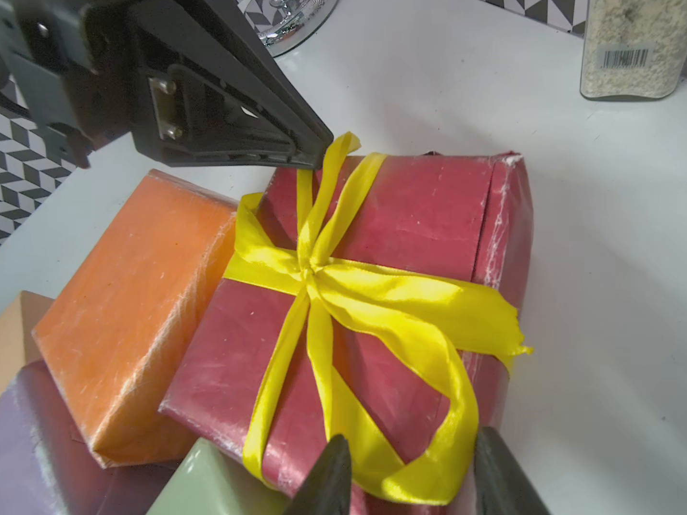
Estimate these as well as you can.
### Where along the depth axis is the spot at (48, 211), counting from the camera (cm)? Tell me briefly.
55cm or so.

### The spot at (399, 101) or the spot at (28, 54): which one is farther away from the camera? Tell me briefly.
The spot at (399, 101), by depth.

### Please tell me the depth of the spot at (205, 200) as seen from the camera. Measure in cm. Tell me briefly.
21cm, roughly.

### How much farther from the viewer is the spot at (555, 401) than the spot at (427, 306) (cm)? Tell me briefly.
4cm.

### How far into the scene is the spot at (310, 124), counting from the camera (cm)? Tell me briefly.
16cm, roughly.

